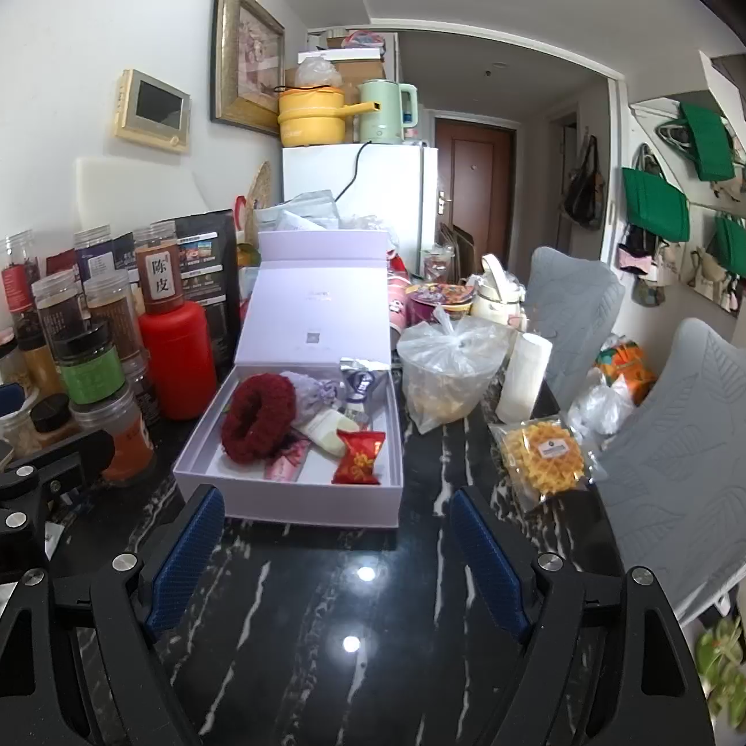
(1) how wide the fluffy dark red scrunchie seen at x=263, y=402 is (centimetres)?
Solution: 6.9 cm.
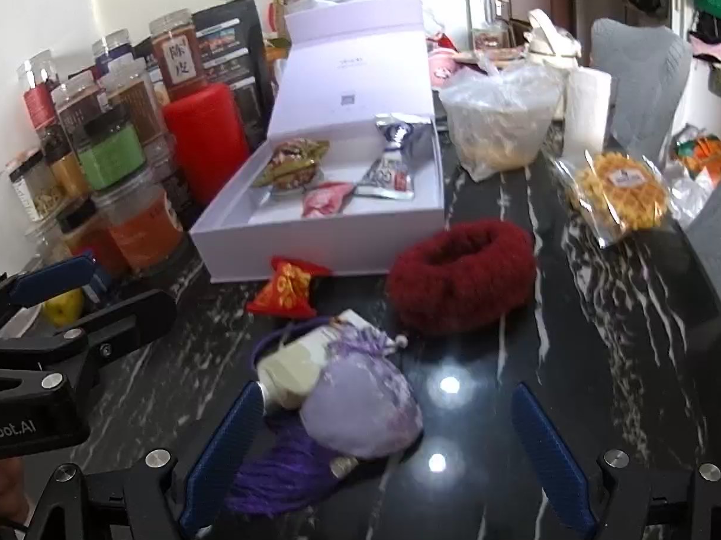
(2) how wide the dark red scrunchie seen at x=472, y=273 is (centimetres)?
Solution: 7.2 cm.
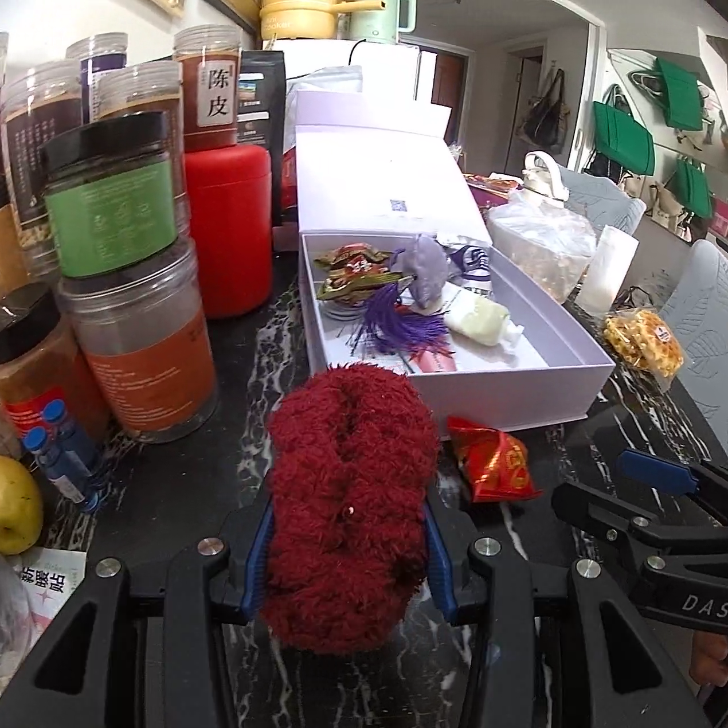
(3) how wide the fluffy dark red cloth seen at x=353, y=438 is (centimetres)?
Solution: 4.2 cm.
